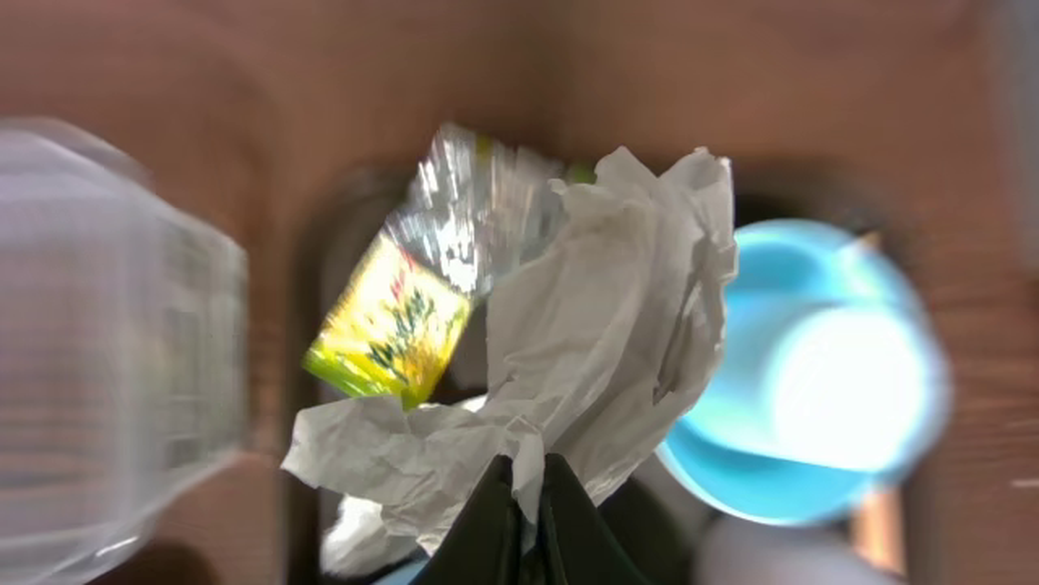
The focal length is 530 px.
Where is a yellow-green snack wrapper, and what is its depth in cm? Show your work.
Location: (380, 351)
Endpoints: (339, 299), (446, 363)
Size in the image = sqrt((446 - 339)^2 + (363 - 299)^2) = 125 px
Real size ≈ 5.8 cm
Depth = focal length * real size / size in the image = 530 * 5.8 / 125 = 24.6 cm
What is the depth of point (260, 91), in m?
0.262
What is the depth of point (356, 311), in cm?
24.4
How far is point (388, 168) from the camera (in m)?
0.261
